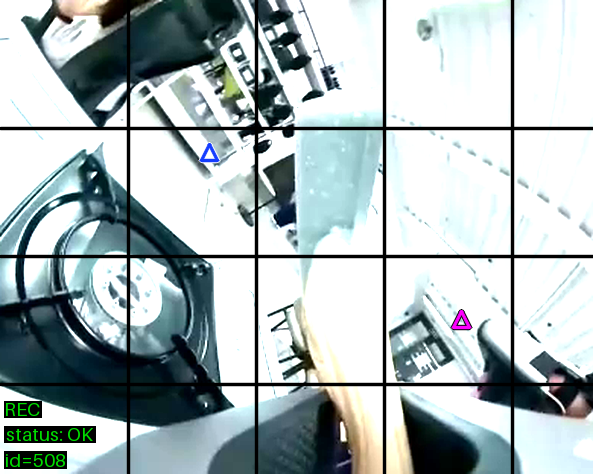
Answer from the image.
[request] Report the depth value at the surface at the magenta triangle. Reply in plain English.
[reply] Along the camera's viewing axis, the surface at the magenta triangle is 4.19m out.
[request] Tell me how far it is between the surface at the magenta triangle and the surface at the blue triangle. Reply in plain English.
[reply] The surface at the magenta triangle and the surface at the blue triangle sit about 6.05m from each other.
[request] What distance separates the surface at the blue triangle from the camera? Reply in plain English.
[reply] The surface at the blue triangle is at a depth of 3.47m.
